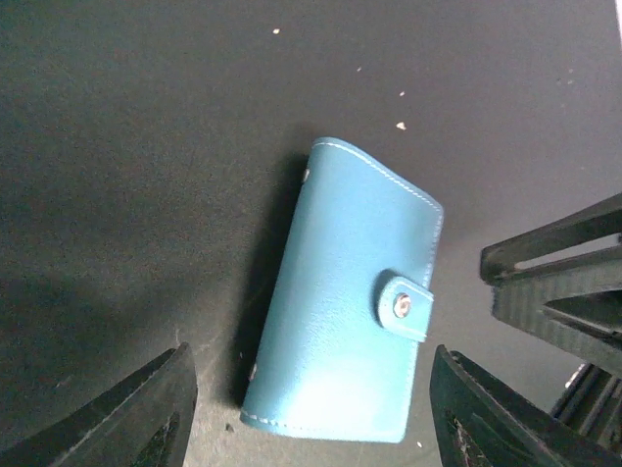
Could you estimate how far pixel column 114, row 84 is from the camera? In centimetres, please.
11.5 cm.
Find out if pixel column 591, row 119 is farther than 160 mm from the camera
yep
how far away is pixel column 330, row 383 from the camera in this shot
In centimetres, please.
Depth: 13.1 cm.
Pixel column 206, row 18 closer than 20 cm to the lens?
yep
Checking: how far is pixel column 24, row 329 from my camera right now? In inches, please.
The camera is 3.8 in from pixel column 24, row 329.
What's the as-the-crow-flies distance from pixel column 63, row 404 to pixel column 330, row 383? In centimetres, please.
About 7.9 cm apart.
